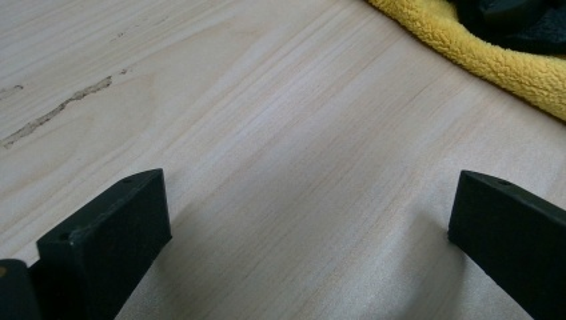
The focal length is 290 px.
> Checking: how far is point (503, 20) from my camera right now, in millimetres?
Approximately 122 millimetres.
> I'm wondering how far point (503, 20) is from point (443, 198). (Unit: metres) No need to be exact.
Approximately 0.08 metres.
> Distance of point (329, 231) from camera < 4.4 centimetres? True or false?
False.
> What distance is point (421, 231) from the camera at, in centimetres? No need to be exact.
Approximately 10 centimetres.
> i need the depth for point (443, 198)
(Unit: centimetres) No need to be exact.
Approximately 10 centimetres.
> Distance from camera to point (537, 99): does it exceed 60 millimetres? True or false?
True.
